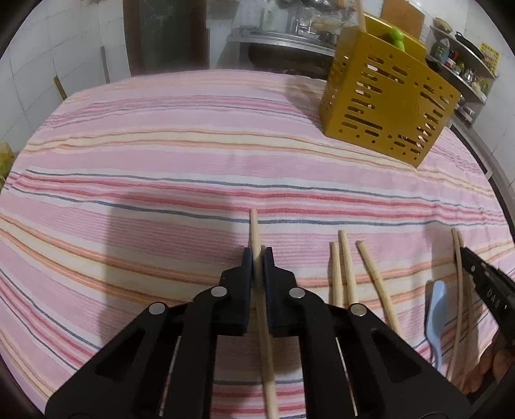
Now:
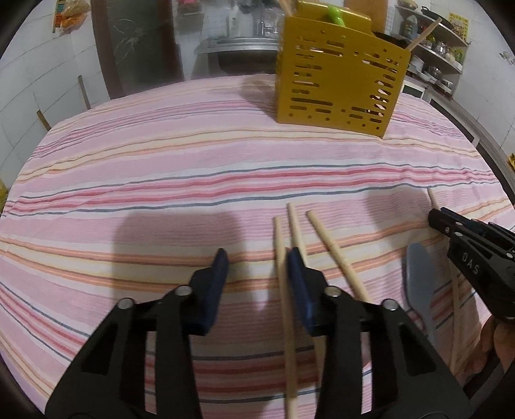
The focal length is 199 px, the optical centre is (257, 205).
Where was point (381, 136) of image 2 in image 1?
[417, 166]
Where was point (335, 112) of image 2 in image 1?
[382, 136]
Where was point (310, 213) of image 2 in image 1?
[361, 244]
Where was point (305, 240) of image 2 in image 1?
[354, 270]
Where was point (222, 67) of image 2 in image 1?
[251, 59]
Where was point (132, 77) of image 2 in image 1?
[156, 55]
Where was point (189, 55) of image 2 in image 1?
[219, 41]
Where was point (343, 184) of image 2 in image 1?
[387, 215]
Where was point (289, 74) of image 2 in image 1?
[349, 91]
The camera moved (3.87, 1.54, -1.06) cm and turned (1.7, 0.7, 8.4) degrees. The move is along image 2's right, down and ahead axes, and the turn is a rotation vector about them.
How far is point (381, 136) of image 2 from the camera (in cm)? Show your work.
Same point in image 1: (417, 166)
Lens distortion: too large to triangulate
Estimated depth ≈ 22.0 cm
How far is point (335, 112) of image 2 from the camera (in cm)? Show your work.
Same point in image 1: (382, 136)
Lens distortion: too large to triangulate
Estimated depth ≈ 20.5 cm
